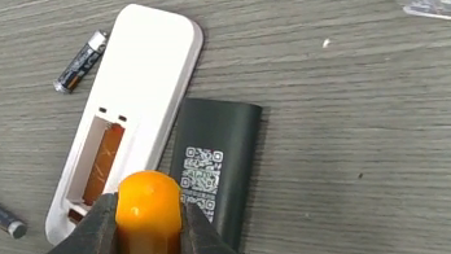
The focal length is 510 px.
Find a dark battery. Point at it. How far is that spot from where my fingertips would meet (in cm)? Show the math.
Where the fingertips would meet: at (149, 210), depth ≈ 14.9 cm
Dark battery: at (92, 51), depth ≈ 27.8 cm
Ahead = object depth - fingertip depth = 27.8 - 14.9 = 12.9 cm
Right of the fingertips ≈ -3.3 cm
Down from the fingertips ≈ -7.1 cm
Straight-line distance = sqrt(ahead^2 + right^2 + down^2) = sqrt(12.9^2 + (-3.3)^2 + (-7.1)^2) = 15.1 cm
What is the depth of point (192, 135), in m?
0.23
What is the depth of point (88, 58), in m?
0.28
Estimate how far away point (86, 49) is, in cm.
27.8
